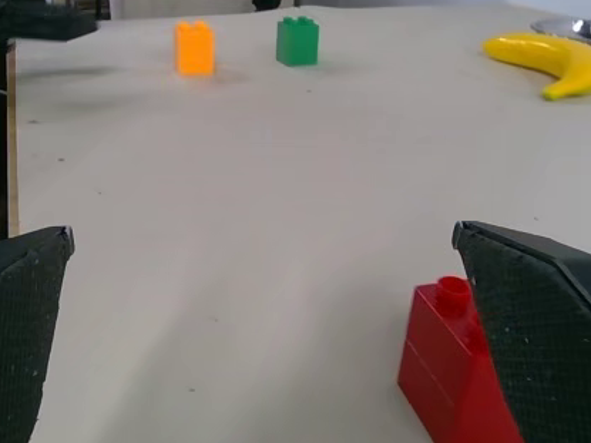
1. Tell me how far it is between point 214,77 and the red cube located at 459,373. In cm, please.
I get 39.2 cm.
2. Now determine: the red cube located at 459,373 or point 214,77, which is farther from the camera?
Farther: point 214,77
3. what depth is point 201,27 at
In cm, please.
Maybe 48.4 cm.
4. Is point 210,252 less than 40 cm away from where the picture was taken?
yes
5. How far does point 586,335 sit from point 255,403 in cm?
It comes to 11.9 cm.
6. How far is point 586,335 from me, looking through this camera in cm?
Roughly 7.2 cm.
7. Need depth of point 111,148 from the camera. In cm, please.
33.9 cm or so.
